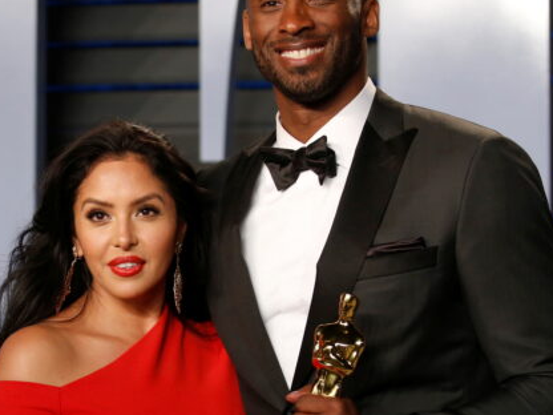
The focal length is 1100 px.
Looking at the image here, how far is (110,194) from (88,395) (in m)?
0.41

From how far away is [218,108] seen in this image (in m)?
3.26

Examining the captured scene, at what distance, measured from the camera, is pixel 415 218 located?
2081 millimetres

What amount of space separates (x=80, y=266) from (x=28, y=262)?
0.39 ft

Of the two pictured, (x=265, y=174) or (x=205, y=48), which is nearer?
(x=265, y=174)

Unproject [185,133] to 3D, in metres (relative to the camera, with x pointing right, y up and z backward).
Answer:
(-0.30, 0.24, -3.56)

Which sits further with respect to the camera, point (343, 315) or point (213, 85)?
point (213, 85)

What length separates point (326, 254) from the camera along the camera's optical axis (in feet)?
6.85

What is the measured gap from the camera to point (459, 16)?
312cm

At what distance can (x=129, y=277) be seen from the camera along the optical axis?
2.24 m

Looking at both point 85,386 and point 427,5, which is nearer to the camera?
point 85,386

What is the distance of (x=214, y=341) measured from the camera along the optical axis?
2382 millimetres

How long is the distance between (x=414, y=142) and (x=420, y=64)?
102 cm

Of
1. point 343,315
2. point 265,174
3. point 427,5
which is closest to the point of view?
point 343,315

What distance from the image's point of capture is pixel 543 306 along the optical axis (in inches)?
79.2

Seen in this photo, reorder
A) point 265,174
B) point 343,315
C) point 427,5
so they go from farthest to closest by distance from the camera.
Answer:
point 427,5, point 265,174, point 343,315

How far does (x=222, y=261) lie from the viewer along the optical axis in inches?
89.0

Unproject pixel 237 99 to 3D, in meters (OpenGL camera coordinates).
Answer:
(-0.13, 0.35, -3.51)

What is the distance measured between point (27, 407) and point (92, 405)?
0.13 meters

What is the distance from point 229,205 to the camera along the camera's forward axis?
92.4 inches

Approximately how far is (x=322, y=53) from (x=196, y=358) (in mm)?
696

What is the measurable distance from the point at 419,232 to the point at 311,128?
0.34m

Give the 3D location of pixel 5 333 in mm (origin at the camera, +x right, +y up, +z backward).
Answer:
(-600, -279, -2406)
